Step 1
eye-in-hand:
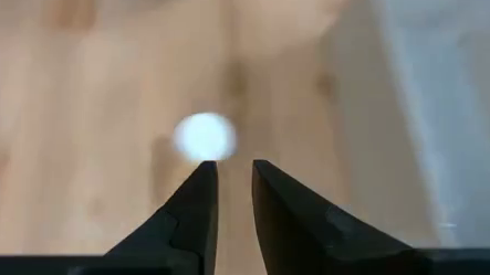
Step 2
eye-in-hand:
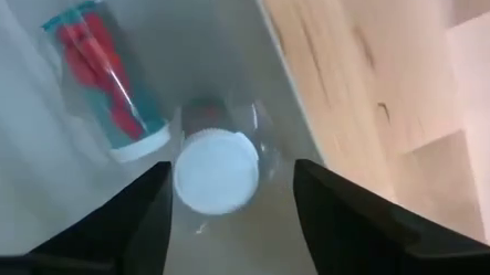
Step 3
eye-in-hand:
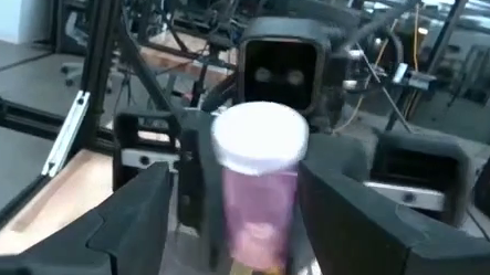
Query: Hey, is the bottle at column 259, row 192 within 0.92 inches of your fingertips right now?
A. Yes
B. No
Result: A. Yes
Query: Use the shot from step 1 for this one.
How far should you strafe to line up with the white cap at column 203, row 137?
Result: left 0.5 inches
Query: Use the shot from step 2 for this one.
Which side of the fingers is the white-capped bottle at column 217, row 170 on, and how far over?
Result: left 0.3 inches
